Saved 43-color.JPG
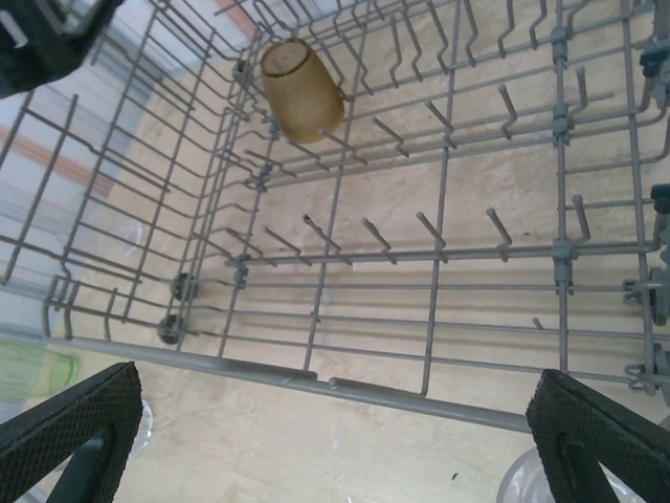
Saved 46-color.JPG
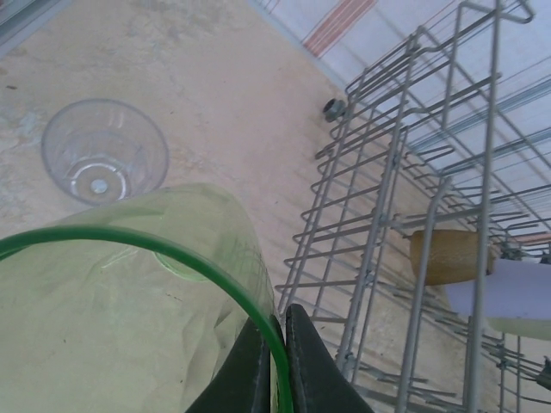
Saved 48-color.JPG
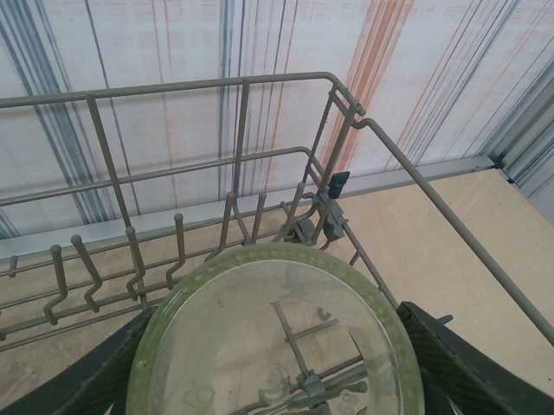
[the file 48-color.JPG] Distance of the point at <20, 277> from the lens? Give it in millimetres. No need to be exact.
274 mm

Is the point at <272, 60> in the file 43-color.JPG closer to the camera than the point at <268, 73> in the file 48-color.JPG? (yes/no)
no

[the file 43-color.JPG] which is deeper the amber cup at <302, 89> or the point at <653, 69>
the amber cup at <302, 89>

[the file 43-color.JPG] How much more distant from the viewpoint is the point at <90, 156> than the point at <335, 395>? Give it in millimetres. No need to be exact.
587 mm

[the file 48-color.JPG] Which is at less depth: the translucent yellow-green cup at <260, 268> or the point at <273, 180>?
the translucent yellow-green cup at <260, 268>

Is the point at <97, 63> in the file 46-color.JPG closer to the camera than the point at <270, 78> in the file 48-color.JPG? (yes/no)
no

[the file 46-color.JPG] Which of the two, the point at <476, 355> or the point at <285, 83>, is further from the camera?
the point at <285, 83>

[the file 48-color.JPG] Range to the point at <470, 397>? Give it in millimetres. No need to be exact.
62 mm

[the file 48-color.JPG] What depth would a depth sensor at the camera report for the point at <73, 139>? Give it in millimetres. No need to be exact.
269 mm

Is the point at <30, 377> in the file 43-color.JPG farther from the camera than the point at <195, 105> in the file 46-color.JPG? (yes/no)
yes

